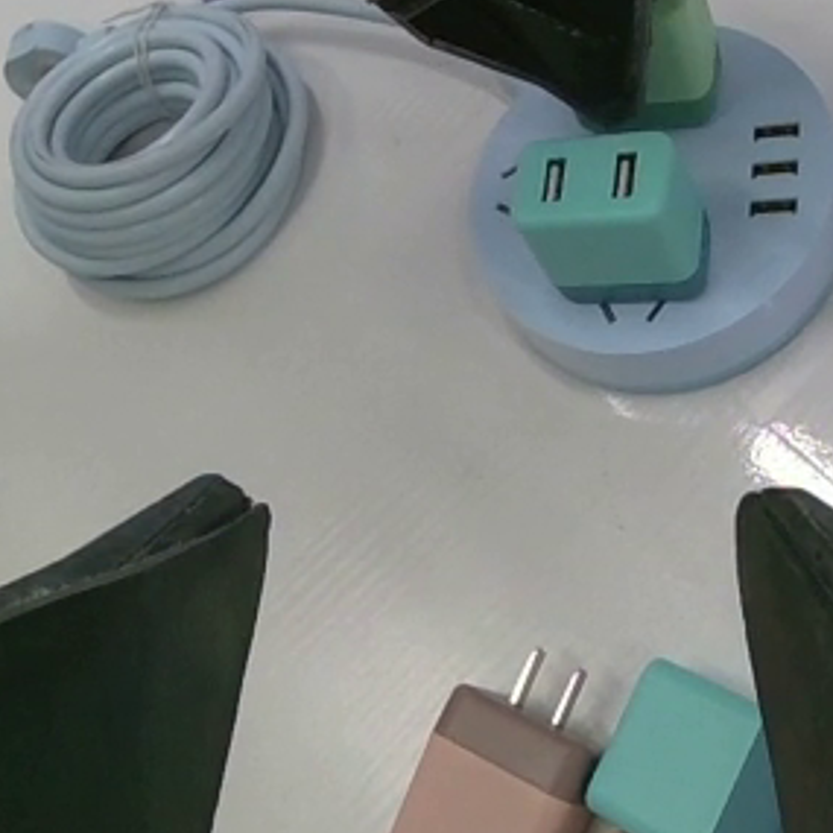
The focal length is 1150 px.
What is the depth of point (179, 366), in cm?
39.7
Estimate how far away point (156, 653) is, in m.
0.11
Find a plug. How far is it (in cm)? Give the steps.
Location: (495, 819)
Edge pixels: (428, 748), (587, 813)
Size in pixels = √((587 − 428)² + (813 − 748)²) = 172 px
Real size ≈ 4.3 cm
Distance = focal length × real size / size in pixels = 1150 × 4.3 / 172 = 28.8 cm
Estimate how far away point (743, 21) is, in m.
0.37
